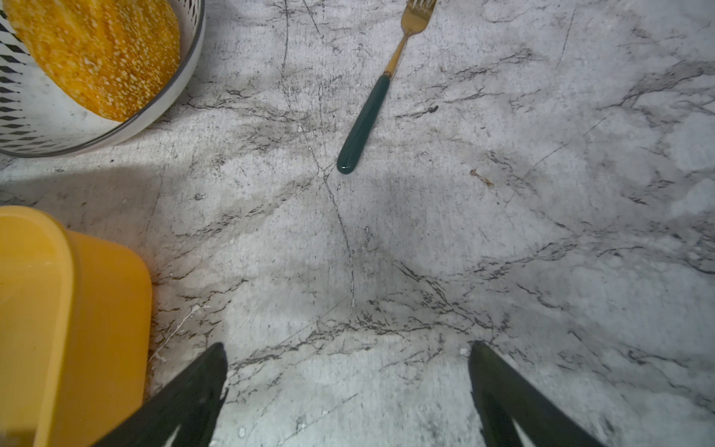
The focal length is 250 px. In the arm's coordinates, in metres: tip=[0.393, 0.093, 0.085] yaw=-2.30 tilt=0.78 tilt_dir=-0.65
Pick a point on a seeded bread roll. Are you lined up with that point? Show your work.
Seeded bread roll: pixel (102, 47)
Going straight down, the gripper lands at: (358, 337)
Offset right in the image ≈ -0.166 m
Offset up in the image ≈ 0.168 m
Image right, in the arm's axes = (cos(yaw), sin(yaw)) = (cos(-2.30), sin(-2.30)) = (-0.666, -0.746)
Image up, in the arm's axes = (-sin(yaw), cos(yaw)) = (0.746, -0.666)
Move = offset right · image right + offset up · image up = -0.166 · (-0.666, -0.746) + 0.168 · (0.746, -0.666) = (0.236, 0.012) m
Goal = tip + move = (0.393, 0.093) + (0.236, 0.012) = (0.629, 0.105) m
Distance to move = √(0.236² + 0.012²) = 0.236 m
Lined up (within 0.02 m)? 0.236 ≥ 0.02, so no
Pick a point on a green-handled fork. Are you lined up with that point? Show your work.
Green-handled fork: pixel (415, 21)
Going straight down, the gripper lands at: (358, 337)
Offset right in the image ≈ 0.053 m
Offset up in the image ≈ 0.246 m
Image right, in the arm's axes = (cos(yaw), sin(yaw)) = (cos(-2.30), sin(-2.30)) = (-0.666, -0.746)
Image up, in the arm's axes = (-sin(yaw), cos(yaw)) = (0.746, -0.666)
Move = offset right · image right + offset up · image up = 0.053 · (-0.666, -0.746) + 0.246 · (0.746, -0.666) = (0.148, -0.203) m
Goal = tip + move = (0.393, 0.093) + (0.148, -0.203) = (0.541, -0.110) m
Distance to move = √(0.148² + (-0.203)²) = 0.251 m
Lined up (within 0.02 m)? 0.251 ≥ 0.02, so no
